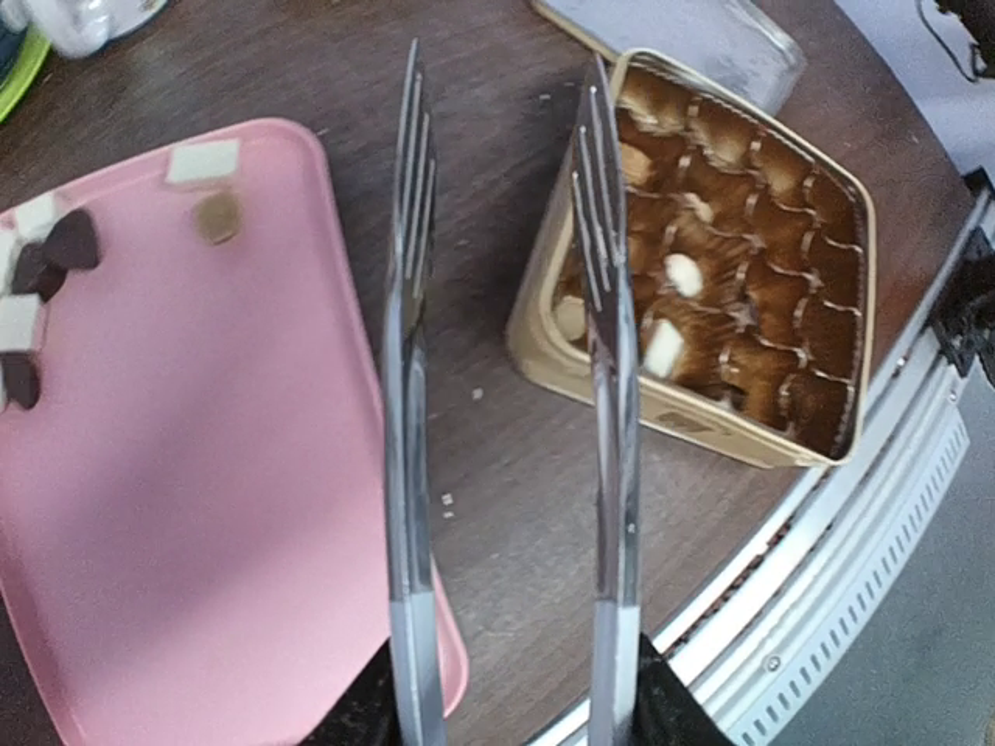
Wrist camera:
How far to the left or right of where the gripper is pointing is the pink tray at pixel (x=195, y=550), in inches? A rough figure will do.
Something like 6 in left.
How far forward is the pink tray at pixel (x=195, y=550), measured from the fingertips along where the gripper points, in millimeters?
The pink tray at pixel (x=195, y=550) is 87 mm ahead.
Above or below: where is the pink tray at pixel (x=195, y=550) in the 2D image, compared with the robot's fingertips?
In the 2D image, the pink tray at pixel (x=195, y=550) is above the robot's fingertips.
